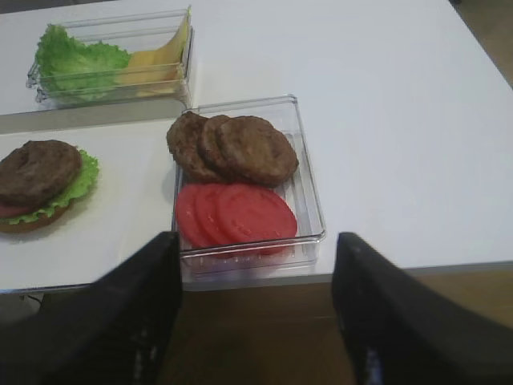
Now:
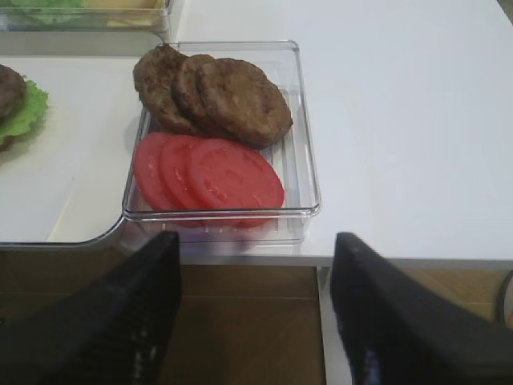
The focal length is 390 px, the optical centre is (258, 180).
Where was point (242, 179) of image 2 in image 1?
[261, 215]
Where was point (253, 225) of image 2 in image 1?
[274, 253]
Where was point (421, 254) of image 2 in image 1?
[415, 264]
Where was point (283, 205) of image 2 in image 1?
[297, 234]
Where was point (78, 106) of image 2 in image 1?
[121, 166]
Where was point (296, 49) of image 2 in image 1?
[294, 101]
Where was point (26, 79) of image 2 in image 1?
[78, 148]
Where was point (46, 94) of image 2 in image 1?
[95, 160]
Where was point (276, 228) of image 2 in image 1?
[293, 253]
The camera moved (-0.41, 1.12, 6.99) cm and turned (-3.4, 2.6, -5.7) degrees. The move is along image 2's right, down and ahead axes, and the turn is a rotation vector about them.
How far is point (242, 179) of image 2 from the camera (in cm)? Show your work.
In image 1: (261, 215)
Lens distortion: small
With the camera's turn undone = (261, 215) rotated by (3.4, -2.6, 5.7) degrees = (241, 191)
Disparity in y = 191 - 179 = 12 px
Pixels from centre = 191 - 180 = 11 px
Depth = (focal length · move down - pixels from centre · move ahead) / disparity = (390 · 1.12 - 11 · 6.99) / 12 = (436.8 - 76.89) / 12 = 359.91 / 12 = 30.0 cm
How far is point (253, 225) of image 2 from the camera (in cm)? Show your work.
In image 1: (274, 253)
Lens distortion: small
With the camera's turn undone = (274, 253) rotated by (3.4, -2.6, 5.7) degrees = (250, 230)
Disparity in y = 230 - 225 = 5 px, too small to triangulate
Estimated depth ≈ 27.8 cm
